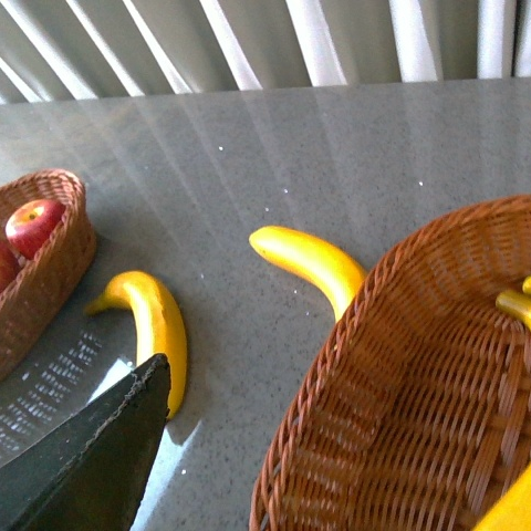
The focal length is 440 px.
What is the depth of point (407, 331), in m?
0.319
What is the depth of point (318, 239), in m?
0.393
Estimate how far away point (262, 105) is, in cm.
66.4
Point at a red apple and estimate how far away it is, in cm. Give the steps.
Pixel: (34, 220)
Edges: (13, 246), (51, 199)
Size in pixels = √((51 - 13)² + (246 - 199)²) = 60 px
True size ≈ 6.5 cm
Distance = focal length × true size / size in pixels = 440 × 6.5 / 60 = 47.7 cm
